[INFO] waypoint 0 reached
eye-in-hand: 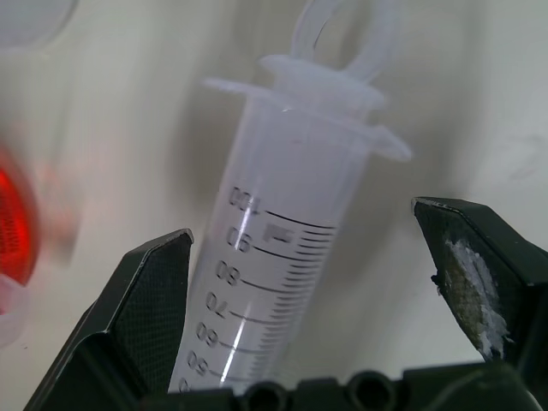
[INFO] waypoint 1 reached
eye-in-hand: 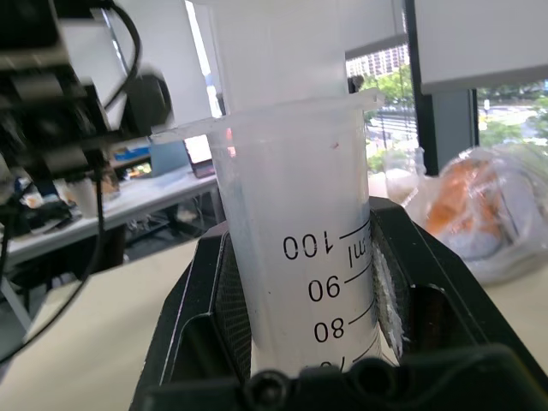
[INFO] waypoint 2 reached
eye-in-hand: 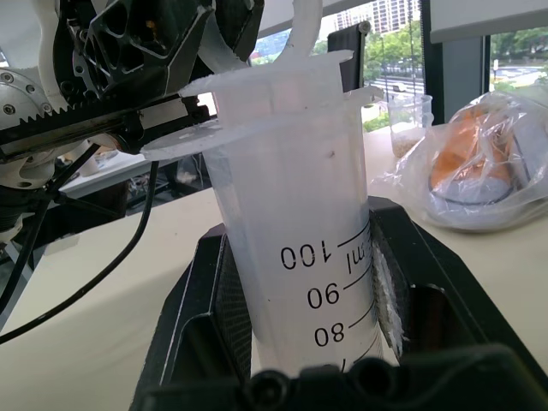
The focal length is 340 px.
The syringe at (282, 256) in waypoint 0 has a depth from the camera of 8.6 centimetres.
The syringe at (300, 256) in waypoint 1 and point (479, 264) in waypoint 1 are 30.3 centimetres apart.
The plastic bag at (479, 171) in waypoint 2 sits 31.8 centimetres from the camera.
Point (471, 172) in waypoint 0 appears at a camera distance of 10.1 centimetres.
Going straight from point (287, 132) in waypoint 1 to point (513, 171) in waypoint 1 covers 39.0 centimetres.
